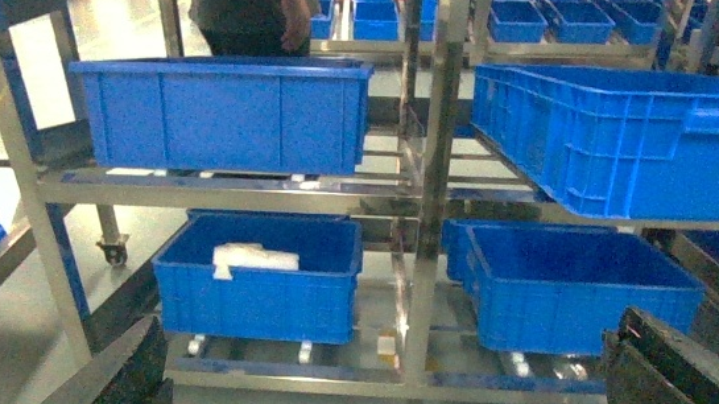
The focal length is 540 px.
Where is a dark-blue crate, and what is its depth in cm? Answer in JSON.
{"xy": [304, 305], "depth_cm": 110.5}
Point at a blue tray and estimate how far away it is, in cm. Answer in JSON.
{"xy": [548, 288], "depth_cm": 106.6}
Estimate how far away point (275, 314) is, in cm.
111.8
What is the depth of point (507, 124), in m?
1.046
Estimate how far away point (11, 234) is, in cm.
124.7
